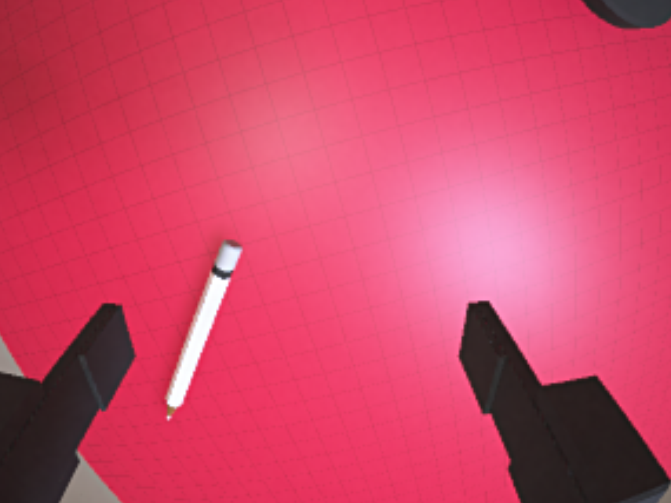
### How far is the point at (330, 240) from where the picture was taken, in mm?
221 mm.

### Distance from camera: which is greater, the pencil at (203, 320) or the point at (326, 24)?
The pencil at (203, 320).

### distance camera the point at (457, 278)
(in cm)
23.4 cm.

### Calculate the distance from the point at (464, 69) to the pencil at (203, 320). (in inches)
7.5 in.

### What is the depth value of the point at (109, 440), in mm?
276 mm.

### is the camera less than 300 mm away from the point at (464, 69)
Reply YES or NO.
YES.

